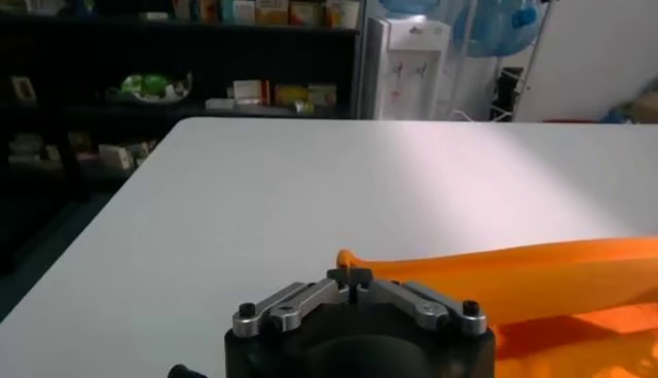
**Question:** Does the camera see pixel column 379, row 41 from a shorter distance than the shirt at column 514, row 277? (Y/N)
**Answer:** N.

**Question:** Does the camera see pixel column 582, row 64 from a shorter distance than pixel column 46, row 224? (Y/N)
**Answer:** N.

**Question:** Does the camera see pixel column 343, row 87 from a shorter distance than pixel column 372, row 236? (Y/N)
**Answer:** N.

